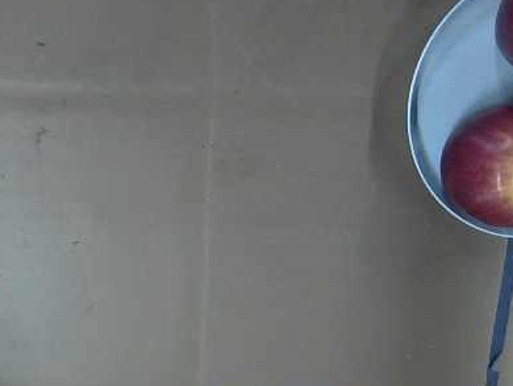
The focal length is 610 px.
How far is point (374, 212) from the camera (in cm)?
45.0
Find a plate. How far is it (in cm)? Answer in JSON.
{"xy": [463, 77], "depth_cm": 42.2}
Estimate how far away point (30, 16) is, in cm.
41.5
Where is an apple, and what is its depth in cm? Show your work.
Position in the image: (511, 157)
Edges: (510, 104), (510, 225)
Apparent size = 225 - 104 = 121 px
True size ≈ 7.7 cm
Distance from the camera = focal length · true size / apparent size = 610 · 7.7 / 121 = 38.8 cm
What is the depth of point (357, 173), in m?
0.443
